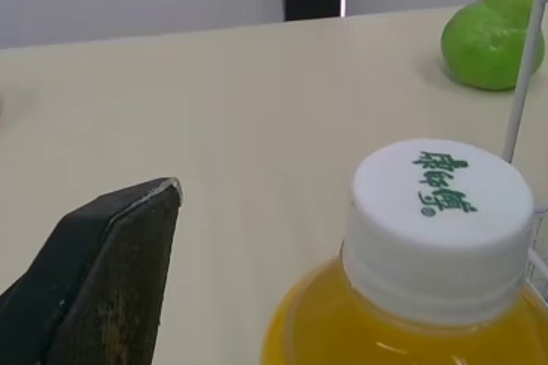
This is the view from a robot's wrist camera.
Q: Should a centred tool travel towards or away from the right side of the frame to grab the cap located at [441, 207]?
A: towards
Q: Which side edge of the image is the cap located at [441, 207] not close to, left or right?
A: left
